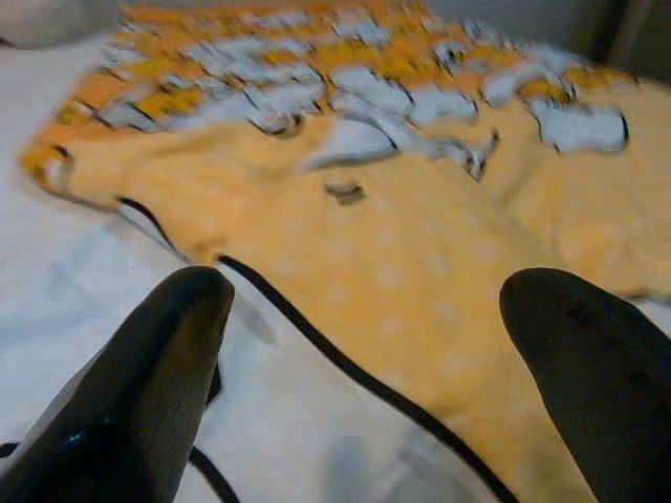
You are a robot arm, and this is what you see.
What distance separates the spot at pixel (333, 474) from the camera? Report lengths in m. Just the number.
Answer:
0.16
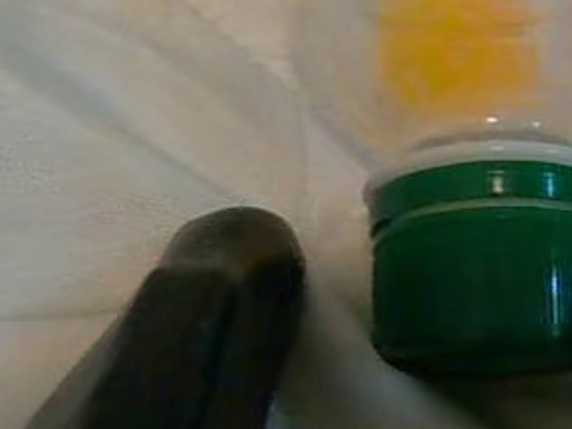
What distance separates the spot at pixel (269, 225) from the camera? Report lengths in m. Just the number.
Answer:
0.10
